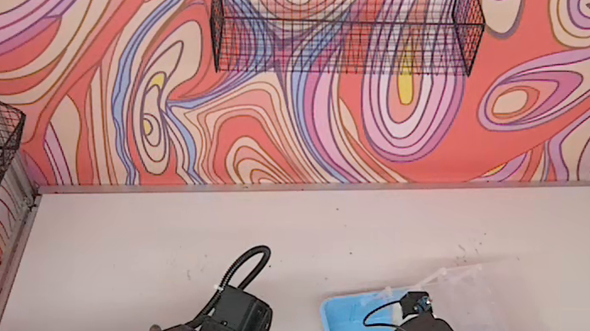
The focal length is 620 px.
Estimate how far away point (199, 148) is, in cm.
120.4
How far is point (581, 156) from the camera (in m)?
1.249
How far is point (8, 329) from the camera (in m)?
1.041
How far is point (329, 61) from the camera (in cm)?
109.0
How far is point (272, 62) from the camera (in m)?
1.078
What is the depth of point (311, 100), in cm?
113.8
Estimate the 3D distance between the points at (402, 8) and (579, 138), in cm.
45.9
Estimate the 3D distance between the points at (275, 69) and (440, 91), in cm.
30.5
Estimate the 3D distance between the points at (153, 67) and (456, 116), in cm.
56.1
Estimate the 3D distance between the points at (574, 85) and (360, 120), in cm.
38.7
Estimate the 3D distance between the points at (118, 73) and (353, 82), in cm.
41.5
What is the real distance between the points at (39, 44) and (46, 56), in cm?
2.4
